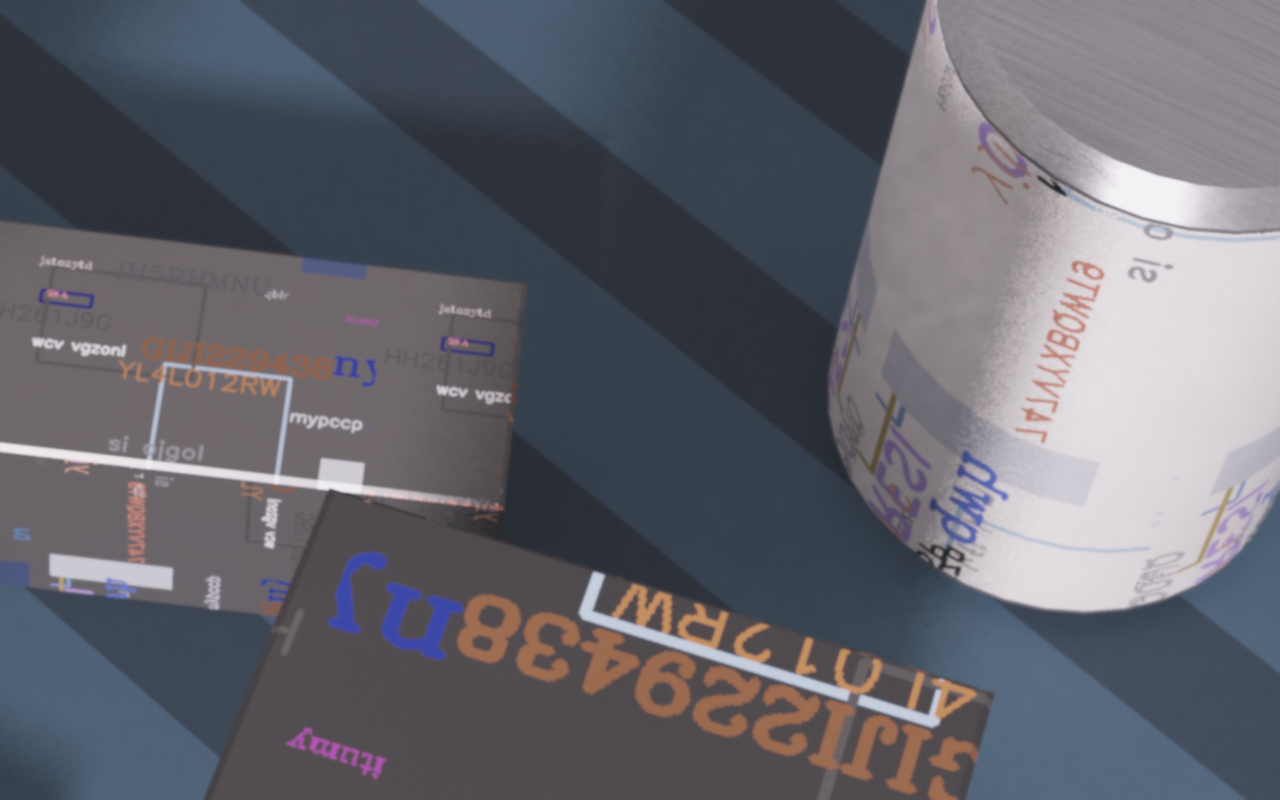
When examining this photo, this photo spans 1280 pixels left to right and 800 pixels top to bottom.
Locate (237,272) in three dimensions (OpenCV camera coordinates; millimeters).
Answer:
(-60, -19, 605)

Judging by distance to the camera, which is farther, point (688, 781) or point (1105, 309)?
point (1105, 309)

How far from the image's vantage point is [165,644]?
614 mm

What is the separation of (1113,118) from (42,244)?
163mm

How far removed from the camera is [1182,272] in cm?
55.3

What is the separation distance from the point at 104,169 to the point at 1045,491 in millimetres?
167

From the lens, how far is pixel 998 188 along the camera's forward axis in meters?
0.558

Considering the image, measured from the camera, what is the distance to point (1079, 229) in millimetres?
552

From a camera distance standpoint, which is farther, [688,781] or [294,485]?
[294,485]

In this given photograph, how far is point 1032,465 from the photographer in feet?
1.964

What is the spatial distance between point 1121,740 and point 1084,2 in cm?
12.5

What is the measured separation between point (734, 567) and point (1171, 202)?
117 millimetres

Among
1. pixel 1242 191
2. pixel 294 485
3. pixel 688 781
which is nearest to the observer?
pixel 688 781

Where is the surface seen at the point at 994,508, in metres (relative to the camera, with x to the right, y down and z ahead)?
(0.053, 0.016, 0.611)

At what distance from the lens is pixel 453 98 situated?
677 millimetres

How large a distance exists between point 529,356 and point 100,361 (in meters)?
0.083

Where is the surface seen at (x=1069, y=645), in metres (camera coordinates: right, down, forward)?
(0.067, 0.038, 0.631)

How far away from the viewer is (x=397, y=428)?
1.944ft

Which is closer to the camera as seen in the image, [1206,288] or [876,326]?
[1206,288]

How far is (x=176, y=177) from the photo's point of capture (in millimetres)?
661

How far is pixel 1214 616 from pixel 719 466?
0.081 metres

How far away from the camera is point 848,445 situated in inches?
25.00

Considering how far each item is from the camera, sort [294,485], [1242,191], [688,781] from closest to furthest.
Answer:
[688,781] < [1242,191] < [294,485]
